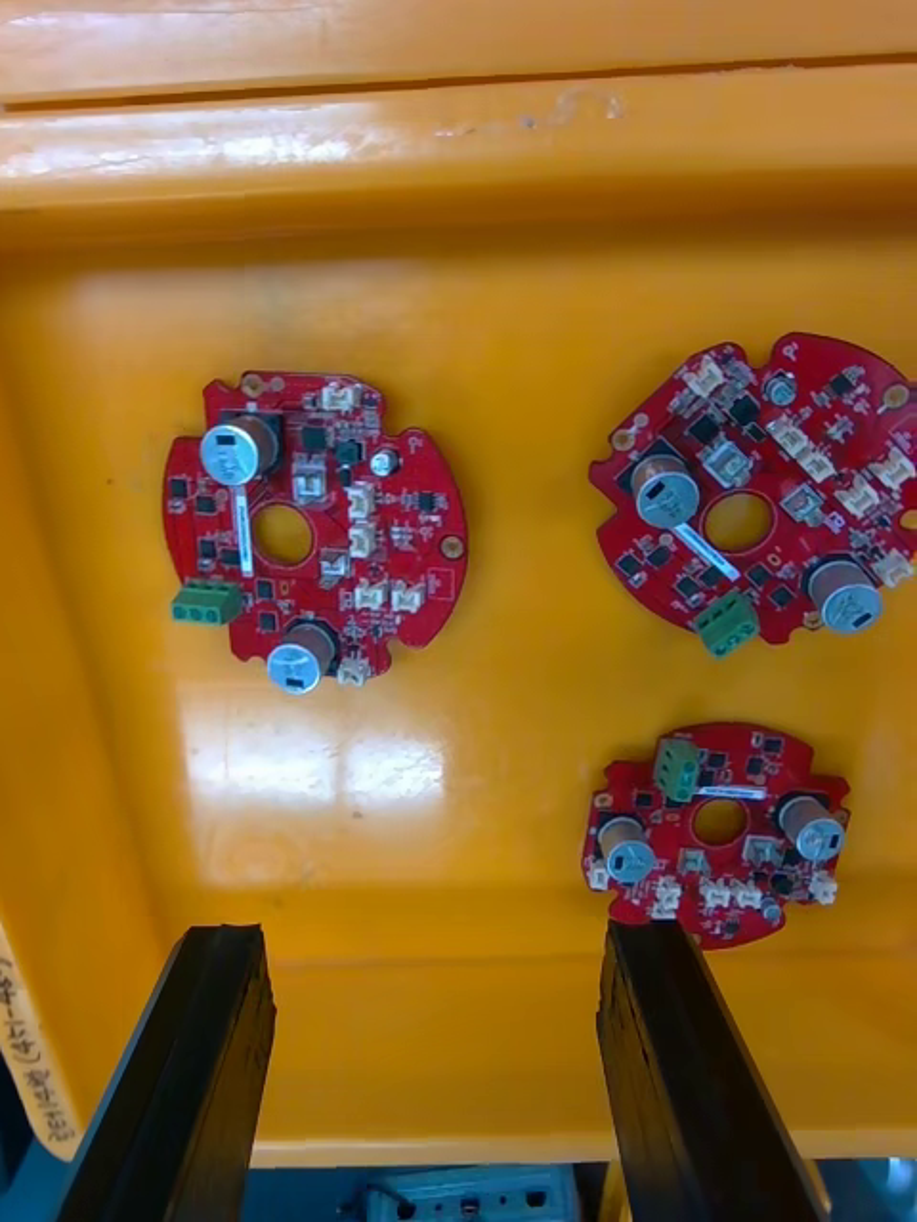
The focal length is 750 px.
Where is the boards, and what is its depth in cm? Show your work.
Pixel: (316, 529)
Edges: (315, 375), (315, 684)
Apparent span = 684 - 375 = 309 px
Actual span ~ 8.6 cm
Depth = focal length * actual span / apparent span = 750 * 8.6 / 309 = 20.9 cm
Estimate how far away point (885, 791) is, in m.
0.264
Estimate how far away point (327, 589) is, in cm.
21.4
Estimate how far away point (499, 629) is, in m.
0.238
